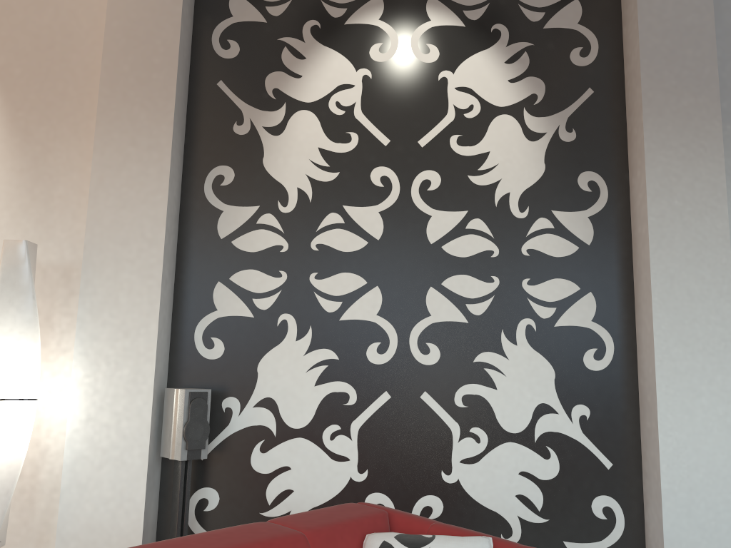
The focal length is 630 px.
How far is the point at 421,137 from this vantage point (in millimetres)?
3433

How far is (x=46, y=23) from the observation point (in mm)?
3555

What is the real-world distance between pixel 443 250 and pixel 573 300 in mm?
720

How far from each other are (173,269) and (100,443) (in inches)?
36.1

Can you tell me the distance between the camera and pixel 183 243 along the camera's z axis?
335 centimetres

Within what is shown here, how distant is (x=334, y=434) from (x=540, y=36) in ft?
7.99

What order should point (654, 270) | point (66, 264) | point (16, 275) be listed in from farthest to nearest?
1. point (66, 264)
2. point (654, 270)
3. point (16, 275)

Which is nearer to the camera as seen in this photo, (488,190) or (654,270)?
(654,270)

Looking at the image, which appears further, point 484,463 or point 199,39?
point 199,39

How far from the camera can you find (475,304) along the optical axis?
3287mm

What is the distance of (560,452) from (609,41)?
2.24 metres

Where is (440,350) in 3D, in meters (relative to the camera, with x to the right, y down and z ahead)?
(0.38, 0.39, 3.25)

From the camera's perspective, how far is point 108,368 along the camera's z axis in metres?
3.05

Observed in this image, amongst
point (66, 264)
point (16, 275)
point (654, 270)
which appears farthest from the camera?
point (66, 264)

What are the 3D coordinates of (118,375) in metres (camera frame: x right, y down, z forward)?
(-1.19, 0.49, 3.04)

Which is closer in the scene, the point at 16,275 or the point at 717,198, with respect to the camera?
the point at 16,275

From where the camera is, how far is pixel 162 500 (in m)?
3.14

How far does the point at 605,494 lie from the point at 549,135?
1.88 metres

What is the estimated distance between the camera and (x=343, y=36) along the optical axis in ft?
11.6

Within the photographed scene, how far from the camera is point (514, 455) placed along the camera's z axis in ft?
10.4

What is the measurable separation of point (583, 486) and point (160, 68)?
302 centimetres

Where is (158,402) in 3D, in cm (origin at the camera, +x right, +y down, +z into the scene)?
(-102, 63, 310)

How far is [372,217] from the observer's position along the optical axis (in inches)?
132
